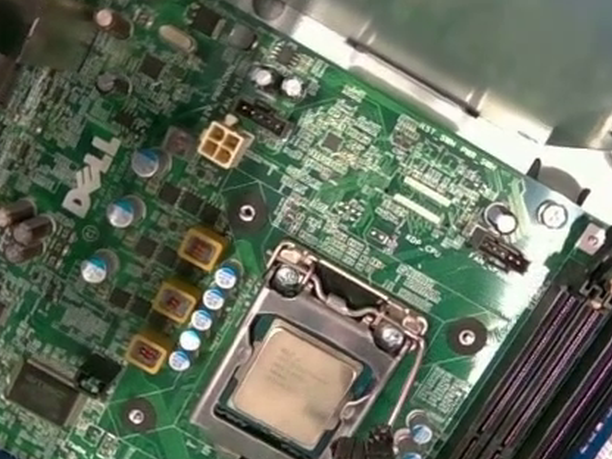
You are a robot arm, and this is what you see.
In this image, the depth of the spot at column 593, row 455 is roughly 0.161m.
In the real scene, the spot at column 205, row 161 and the spot at column 306, row 434 are separated by 0.088m, point to point.
The camera sees the spot at column 268, row 175 at a depth of 0.171m.
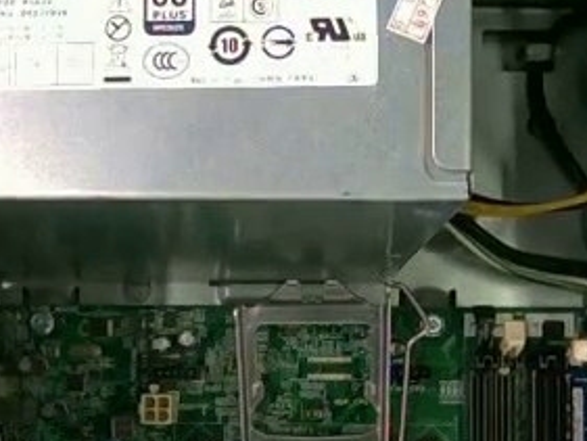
In this image, the depth of the spot at column 496, row 289 is roughly 0.289m.
In the real scene, the spot at column 523, row 151 and the spot at column 118, row 157 are separated by 0.191m, point to point.
The camera sees the spot at column 523, row 151 at a depth of 0.299m.
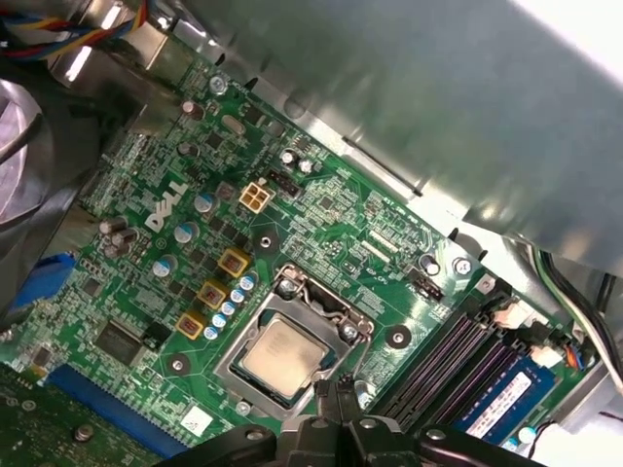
In this image, the depth of the spot at column 495, row 175 is roughly 0.068m.
In the real scene, the spot at column 160, row 434 and the spot at column 307, row 358 are separated by 0.085m, point to point.
The camera sees the spot at column 29, row 233 at a depth of 0.122m.
